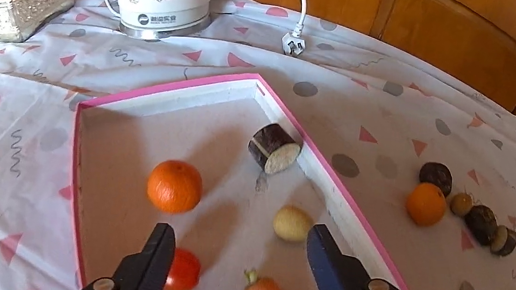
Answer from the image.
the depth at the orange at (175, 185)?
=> about 181mm
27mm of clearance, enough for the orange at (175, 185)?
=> no
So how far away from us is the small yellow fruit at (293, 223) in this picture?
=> about 187mm
